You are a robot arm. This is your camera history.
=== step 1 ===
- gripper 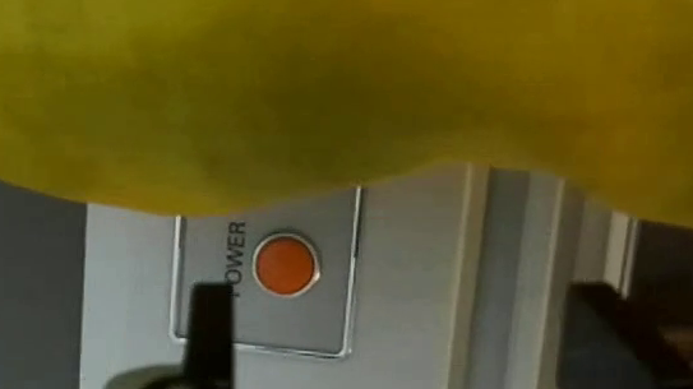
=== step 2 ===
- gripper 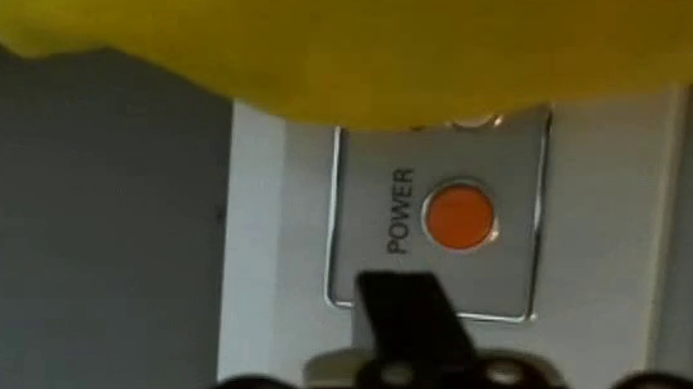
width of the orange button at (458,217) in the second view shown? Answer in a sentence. I'd estimate 0.016 meters.
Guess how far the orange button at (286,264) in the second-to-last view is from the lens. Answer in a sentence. The depth is 0.244 meters.
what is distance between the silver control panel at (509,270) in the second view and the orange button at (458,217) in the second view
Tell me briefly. Close to 0.017 meters.
